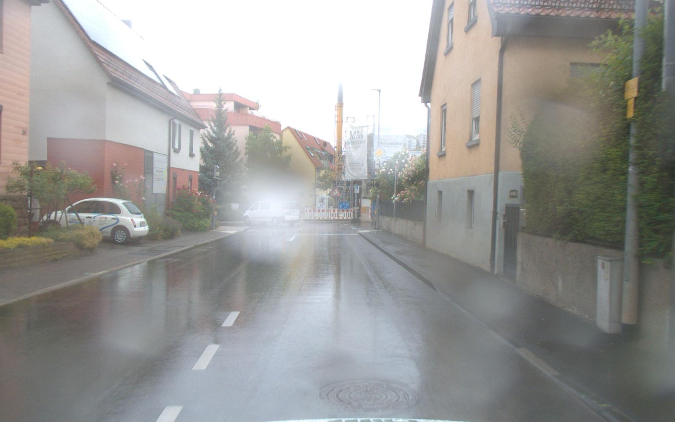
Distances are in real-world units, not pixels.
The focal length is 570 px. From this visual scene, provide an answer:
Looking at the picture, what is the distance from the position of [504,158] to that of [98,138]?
16904mm

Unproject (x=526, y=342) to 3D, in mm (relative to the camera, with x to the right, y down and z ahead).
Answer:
(2157, 1433, 6488)

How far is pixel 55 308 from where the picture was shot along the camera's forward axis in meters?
16.1

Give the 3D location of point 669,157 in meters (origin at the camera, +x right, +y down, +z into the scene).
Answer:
(3.40, -0.52, 5.80)

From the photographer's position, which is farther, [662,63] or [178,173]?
[178,173]

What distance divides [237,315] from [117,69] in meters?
18.6

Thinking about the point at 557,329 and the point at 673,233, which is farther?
the point at 557,329

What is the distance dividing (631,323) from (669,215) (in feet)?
4.22

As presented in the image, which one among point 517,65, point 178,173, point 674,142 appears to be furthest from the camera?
point 178,173

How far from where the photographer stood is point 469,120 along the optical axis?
47.1ft

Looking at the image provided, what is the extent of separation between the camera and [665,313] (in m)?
6.00

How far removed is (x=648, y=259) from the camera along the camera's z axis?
6.21 metres

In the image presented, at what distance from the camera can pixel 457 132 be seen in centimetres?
1573

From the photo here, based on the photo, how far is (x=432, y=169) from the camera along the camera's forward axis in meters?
19.3

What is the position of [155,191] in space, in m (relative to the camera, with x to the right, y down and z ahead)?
(-9.16, -0.96, 28.72)

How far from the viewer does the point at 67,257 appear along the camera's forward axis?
1460 cm

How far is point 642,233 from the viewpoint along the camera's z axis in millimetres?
6233

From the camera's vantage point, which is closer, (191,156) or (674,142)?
(674,142)

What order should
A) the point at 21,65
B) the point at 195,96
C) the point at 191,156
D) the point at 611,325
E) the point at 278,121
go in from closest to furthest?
the point at 611,325
the point at 21,65
the point at 191,156
the point at 195,96
the point at 278,121

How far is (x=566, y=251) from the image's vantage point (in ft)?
27.5

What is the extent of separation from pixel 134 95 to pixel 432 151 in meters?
14.0

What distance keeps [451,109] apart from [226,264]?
40.8 metres

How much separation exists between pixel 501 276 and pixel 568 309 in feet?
11.4
